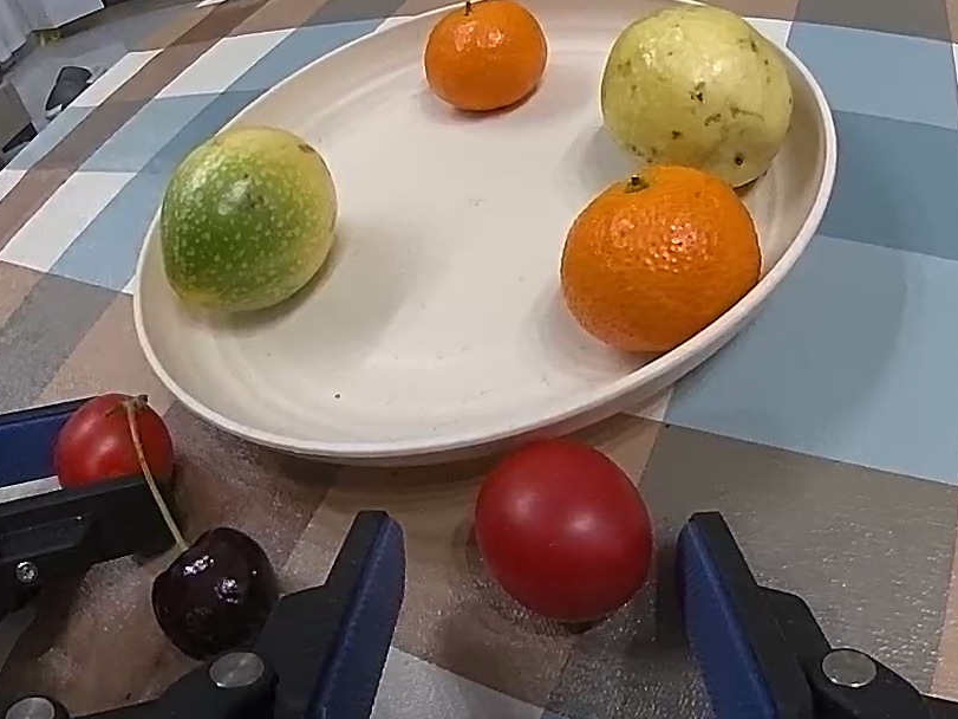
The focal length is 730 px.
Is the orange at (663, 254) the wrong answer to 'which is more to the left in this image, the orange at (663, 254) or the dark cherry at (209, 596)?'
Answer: Yes.
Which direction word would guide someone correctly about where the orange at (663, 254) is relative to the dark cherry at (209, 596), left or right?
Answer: Right.
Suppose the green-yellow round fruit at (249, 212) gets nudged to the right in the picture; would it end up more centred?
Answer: Yes.
